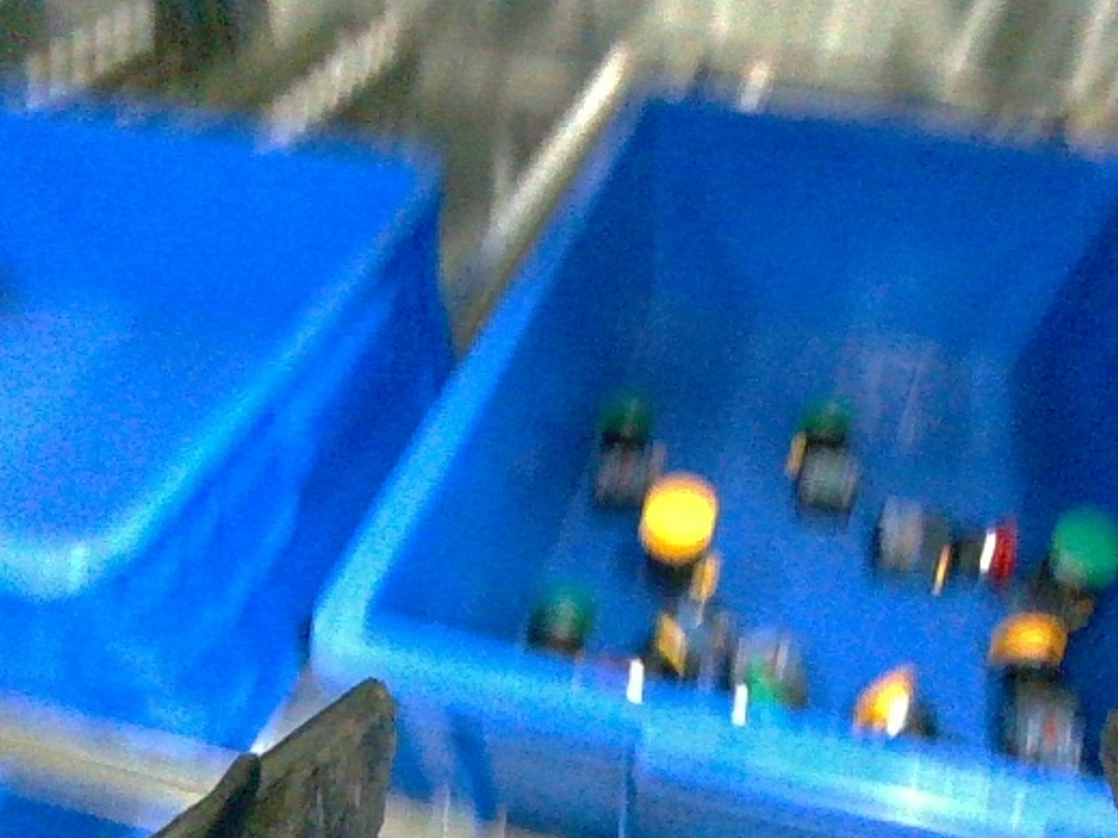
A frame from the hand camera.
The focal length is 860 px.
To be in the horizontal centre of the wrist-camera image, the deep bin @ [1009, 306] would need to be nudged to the left.
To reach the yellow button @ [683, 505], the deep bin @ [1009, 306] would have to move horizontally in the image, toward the left.
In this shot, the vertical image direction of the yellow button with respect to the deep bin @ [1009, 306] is down.
